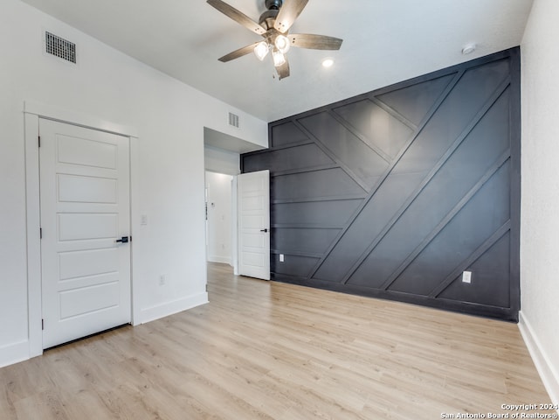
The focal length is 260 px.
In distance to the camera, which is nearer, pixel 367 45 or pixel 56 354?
pixel 56 354

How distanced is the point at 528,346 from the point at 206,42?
4179 mm

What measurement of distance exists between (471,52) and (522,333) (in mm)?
2986

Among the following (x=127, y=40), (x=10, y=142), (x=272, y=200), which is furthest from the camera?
(x=272, y=200)

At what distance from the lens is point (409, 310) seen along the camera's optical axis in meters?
3.26

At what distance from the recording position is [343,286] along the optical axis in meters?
4.02

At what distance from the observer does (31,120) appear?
224cm

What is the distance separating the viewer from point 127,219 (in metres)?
2.88

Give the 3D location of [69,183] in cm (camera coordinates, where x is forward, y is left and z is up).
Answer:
(247, 202, 26)

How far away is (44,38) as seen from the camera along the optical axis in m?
2.32

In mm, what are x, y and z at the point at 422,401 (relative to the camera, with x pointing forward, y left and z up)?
(1653, -920, -1230)

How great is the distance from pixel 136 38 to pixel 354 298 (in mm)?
4118

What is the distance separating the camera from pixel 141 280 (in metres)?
2.96

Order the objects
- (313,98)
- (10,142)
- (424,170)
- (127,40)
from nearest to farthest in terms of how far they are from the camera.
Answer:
1. (10,142)
2. (127,40)
3. (424,170)
4. (313,98)

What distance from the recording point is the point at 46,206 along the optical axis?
232 cm

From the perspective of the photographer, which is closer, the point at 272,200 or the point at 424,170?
the point at 424,170

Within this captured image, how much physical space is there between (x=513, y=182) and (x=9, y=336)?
500 centimetres

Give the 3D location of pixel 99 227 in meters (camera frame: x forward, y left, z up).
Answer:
(2.66, 1.87, -0.19)

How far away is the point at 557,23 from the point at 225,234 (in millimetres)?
6263

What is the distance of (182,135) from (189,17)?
142 cm

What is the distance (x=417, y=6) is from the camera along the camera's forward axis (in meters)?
2.21

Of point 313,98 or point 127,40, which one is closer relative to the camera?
point 127,40

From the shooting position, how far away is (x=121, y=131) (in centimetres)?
282
